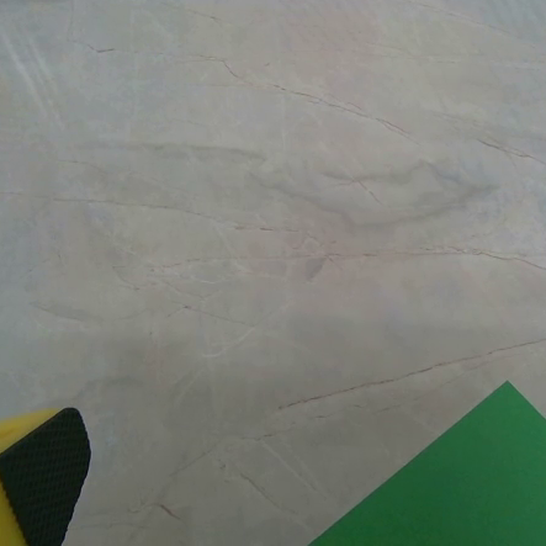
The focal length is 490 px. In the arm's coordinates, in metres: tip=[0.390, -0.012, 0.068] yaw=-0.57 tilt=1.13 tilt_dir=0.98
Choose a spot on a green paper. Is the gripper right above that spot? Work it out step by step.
Green paper: pixel (484, 487)
Where the gripper would land: (312, 495)
Error right in the picture ~ 0.048 m
Error up in the picture ~ 0.002 m
Picture right, in the arm's axes = (cos(yaw), sin(yaw)) = (cos(-0.57), sin(-0.57)) = (0.842, -0.540)
Picture up, in the arm's axes = (-sin(yaw), cos(yaw)) = (0.540, 0.842)
Move = error right * picture right + error up * picture up = 0.048 * (0.842, -0.540) + 0.002 * (0.540, 0.842) = (0.041, -0.024) m
Target = tip + move = (0.390, -0.012) + (0.041, -0.024) = (0.431, -0.036) m
Distance to move = sqrt(0.041**2 + (-0.024)**2) = 0.048 m
Lined up (within 0.02 m)? 0.048 >= 0.02, so no
